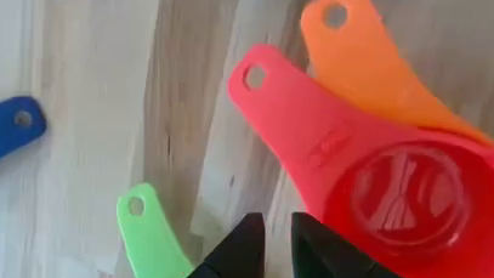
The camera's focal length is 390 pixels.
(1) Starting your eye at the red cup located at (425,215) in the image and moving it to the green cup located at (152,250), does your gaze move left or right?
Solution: Left
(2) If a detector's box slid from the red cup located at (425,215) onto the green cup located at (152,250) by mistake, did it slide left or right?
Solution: Left
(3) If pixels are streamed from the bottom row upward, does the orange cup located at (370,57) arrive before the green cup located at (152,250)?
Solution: No
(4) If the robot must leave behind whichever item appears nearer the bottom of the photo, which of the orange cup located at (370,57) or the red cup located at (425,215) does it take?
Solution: The orange cup
